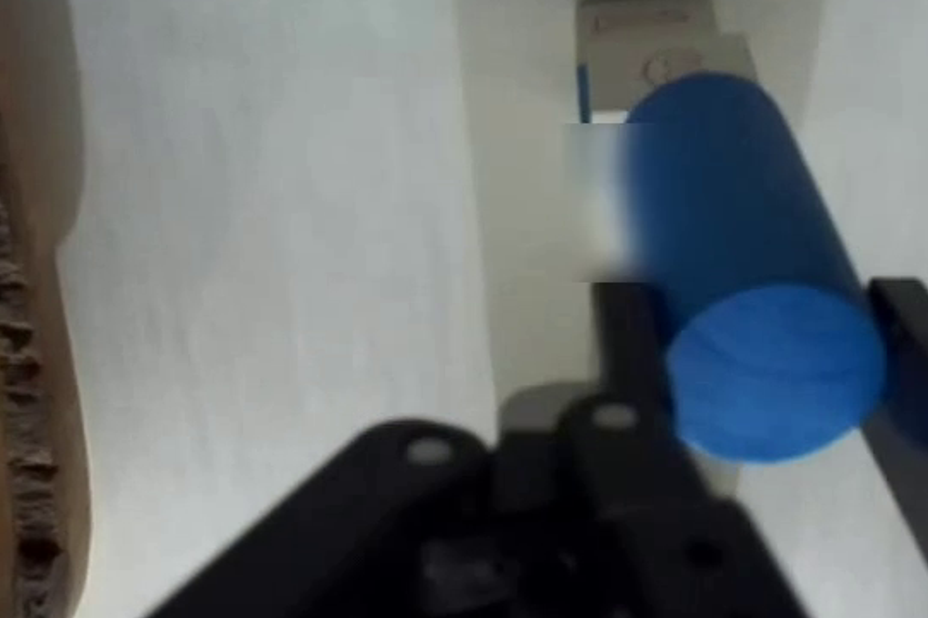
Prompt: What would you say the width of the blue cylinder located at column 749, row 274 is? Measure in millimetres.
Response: 25

